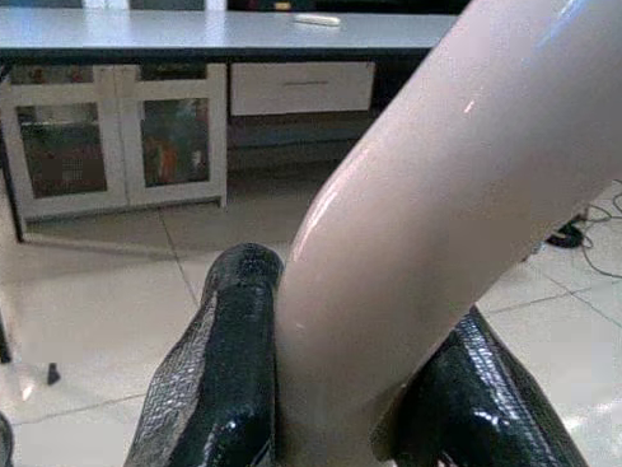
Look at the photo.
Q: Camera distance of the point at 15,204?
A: 1386 millimetres
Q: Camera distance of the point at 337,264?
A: 59 millimetres
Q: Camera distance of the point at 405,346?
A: 62 millimetres
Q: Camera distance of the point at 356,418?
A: 68 millimetres
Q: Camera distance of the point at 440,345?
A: 65 millimetres
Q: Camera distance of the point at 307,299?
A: 62 millimetres
